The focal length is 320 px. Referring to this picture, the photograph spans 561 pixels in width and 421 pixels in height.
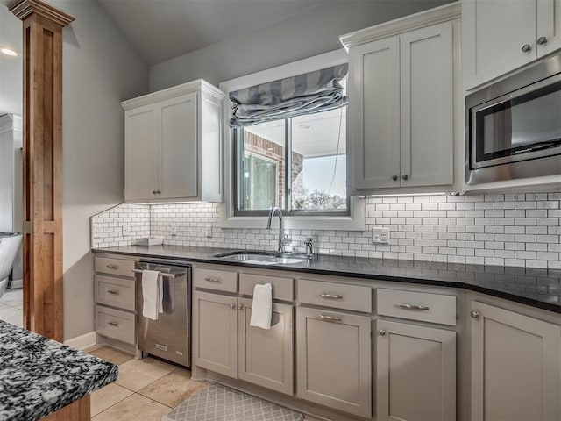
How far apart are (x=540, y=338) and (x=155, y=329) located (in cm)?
249

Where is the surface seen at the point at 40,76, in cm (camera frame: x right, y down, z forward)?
(-202, -113, 273)

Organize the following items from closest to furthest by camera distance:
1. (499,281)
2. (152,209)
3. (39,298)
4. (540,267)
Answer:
(499,281)
(540,267)
(39,298)
(152,209)

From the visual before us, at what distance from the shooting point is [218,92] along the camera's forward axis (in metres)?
3.05

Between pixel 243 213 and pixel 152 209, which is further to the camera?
pixel 152 209

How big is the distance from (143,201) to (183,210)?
15.7 inches

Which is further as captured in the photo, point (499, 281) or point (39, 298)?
point (39, 298)

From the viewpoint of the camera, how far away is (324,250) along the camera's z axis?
103 inches

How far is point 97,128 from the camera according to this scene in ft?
10.4

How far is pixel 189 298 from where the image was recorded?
2.43 metres

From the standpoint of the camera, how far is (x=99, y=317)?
306 cm

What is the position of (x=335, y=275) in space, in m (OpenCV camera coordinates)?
(0.32, 0.38, 1.88)

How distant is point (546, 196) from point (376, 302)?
117 centimetres

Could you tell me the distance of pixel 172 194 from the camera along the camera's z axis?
300 centimetres

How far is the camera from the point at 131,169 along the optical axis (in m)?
3.31

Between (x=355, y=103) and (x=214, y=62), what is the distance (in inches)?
68.1

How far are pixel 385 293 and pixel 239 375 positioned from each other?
3.89 ft

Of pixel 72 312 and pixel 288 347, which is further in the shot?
pixel 72 312

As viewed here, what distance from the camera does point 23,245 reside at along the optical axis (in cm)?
275

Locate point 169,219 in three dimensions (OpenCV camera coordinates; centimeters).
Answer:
(-119, 10, 348)

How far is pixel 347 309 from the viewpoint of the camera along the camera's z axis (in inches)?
72.3

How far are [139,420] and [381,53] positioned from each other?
2.76 m

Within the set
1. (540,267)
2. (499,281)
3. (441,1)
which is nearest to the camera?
(499,281)
